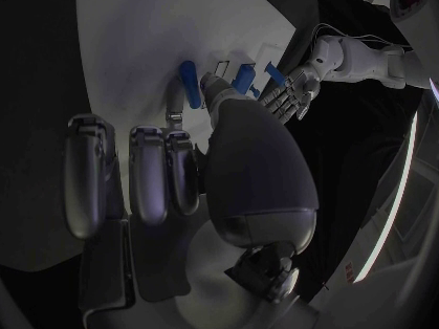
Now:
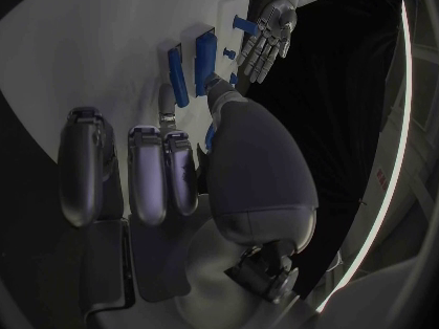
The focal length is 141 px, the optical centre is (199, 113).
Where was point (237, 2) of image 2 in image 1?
[274, 51]
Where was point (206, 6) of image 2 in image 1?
[253, 42]
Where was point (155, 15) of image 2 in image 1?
[220, 25]
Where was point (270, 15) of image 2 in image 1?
[297, 77]
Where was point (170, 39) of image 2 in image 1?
[221, 52]
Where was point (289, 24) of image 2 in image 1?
[311, 93]
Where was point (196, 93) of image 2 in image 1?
hidden
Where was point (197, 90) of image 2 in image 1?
hidden
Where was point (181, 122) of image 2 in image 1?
[197, 128]
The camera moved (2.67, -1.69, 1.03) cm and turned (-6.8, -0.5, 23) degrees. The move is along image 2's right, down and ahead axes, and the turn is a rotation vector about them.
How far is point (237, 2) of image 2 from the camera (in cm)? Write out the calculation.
Match in image 1: (274, 51)
Lens distortion: too large to triangulate
Depth by eye ≈ 21.5 cm
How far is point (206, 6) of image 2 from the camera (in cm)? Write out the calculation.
Match in image 1: (253, 42)
Lens distortion: too large to triangulate
Depth by eye ≈ 15.6 cm
